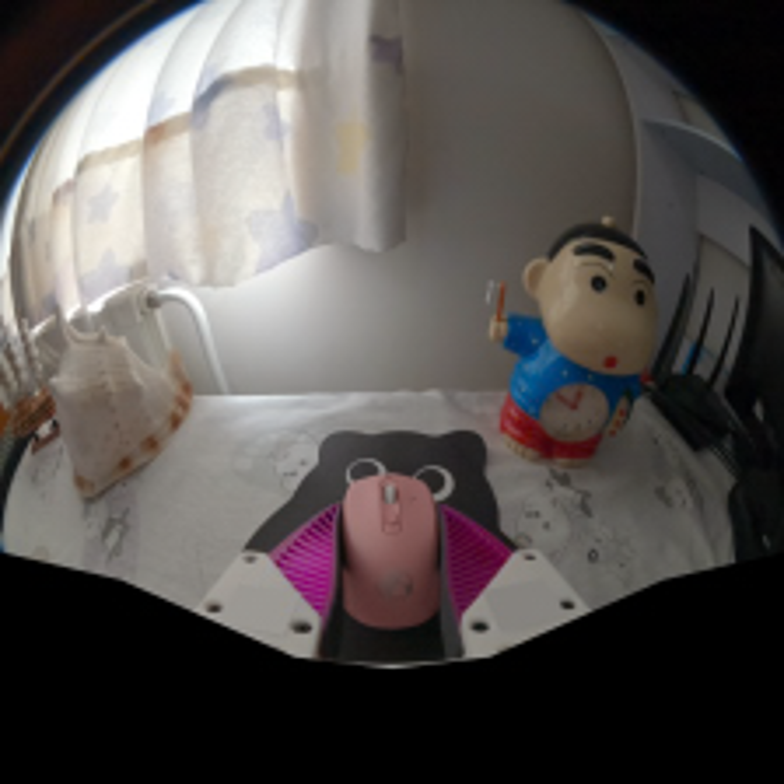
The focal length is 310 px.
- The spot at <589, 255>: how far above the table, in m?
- roughly 0.192 m
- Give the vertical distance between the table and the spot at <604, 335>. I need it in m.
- roughly 0.146 m
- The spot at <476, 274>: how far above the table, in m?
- roughly 0.079 m
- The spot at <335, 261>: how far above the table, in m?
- roughly 0.091 m
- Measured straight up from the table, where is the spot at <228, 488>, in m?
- roughly 0.000 m
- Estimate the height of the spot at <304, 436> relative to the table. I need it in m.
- roughly 0.000 m
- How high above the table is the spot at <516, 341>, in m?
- roughly 0.098 m
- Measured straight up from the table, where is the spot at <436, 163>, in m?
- roughly 0.262 m
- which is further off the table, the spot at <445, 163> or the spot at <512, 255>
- the spot at <445, 163>
